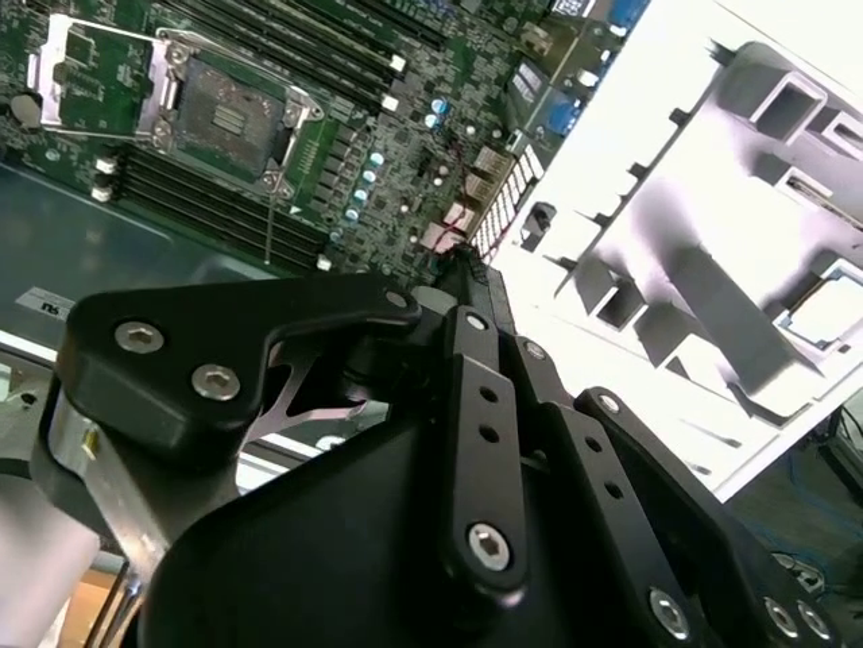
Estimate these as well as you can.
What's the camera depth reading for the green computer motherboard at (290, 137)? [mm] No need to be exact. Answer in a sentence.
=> The green computer motherboard at (290, 137) sits 330 millimeters from the camera.
